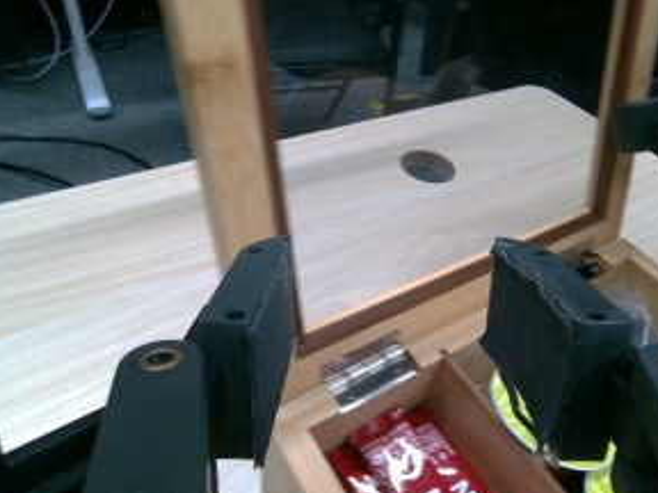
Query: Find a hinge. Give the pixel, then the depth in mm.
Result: 371,364, 201 millimeters
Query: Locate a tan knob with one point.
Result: I can't see the tan knob here.
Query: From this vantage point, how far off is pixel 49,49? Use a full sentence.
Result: The estimated depth of pixel 49,49 from the camera is 1789 millimeters.
